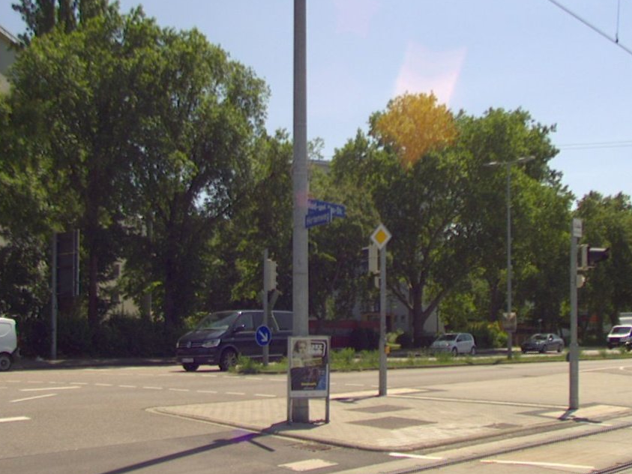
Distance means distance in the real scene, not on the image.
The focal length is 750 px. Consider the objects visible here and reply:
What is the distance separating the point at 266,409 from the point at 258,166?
25.7 metres

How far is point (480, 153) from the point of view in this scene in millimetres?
57823

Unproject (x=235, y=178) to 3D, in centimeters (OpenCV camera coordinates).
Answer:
(-399, -279, 3710)

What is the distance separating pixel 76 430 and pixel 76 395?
16.1 feet

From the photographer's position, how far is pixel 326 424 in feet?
35.7

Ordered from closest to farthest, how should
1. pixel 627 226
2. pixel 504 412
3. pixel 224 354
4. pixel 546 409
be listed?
pixel 504 412 → pixel 546 409 → pixel 224 354 → pixel 627 226

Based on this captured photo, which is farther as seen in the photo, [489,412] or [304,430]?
[489,412]

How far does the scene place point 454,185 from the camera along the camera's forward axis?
53913mm

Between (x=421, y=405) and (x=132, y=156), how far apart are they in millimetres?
21318

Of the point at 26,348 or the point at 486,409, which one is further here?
the point at 26,348

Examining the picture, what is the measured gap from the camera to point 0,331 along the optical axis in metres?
23.9

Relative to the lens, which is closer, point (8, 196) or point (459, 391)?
point (459, 391)

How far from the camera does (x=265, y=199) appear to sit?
140 ft

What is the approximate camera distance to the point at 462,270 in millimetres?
62620

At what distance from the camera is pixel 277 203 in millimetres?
38570

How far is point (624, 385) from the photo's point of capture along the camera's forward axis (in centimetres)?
2041

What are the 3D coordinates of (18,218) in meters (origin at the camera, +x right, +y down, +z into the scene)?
(-11.56, -0.71, 28.52)

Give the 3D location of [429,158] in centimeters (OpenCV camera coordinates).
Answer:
(766, -512, 5212)

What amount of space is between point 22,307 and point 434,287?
43048mm

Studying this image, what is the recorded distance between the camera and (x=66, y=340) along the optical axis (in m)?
32.6

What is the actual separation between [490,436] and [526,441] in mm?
476

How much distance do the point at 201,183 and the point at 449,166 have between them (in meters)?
20.4

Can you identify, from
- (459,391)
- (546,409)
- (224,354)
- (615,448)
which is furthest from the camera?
(224,354)
